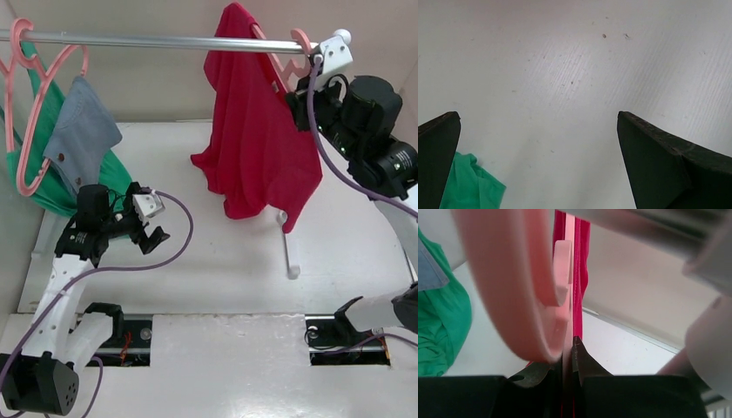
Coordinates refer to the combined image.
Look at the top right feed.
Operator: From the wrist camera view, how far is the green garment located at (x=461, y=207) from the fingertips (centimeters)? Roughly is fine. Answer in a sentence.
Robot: The green garment located at (x=461, y=207) lies roughly 19 cm from the fingertips.
